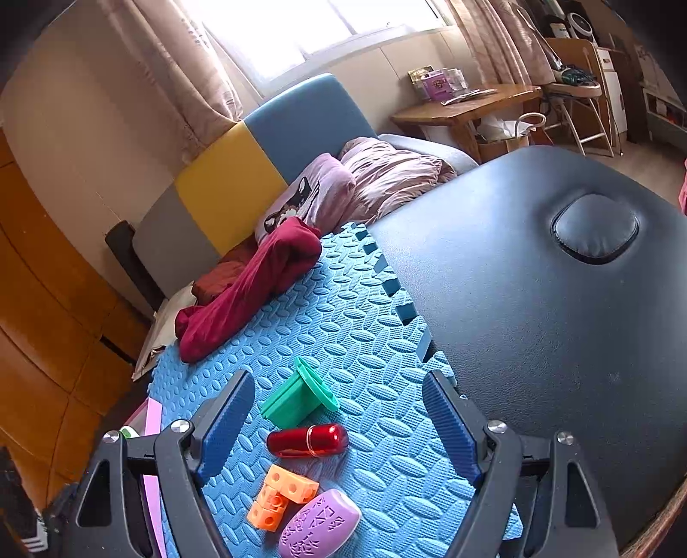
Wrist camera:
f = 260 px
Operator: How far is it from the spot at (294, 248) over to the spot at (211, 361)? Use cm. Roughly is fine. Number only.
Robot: 22
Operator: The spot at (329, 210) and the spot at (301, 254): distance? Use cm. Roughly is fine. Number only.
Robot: 24
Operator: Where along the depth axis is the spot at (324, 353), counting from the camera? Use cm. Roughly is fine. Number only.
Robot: 28
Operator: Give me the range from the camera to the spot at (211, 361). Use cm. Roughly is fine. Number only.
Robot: 38
